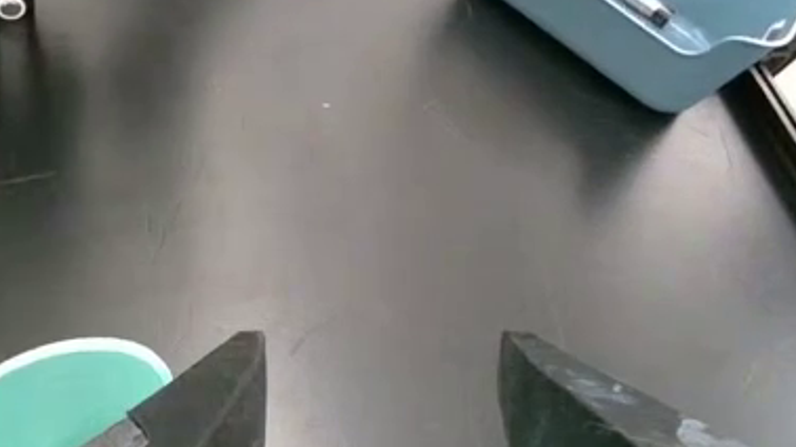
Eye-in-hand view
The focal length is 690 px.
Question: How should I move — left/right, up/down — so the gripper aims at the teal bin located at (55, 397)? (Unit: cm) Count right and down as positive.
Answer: [-8.7, 5.8]

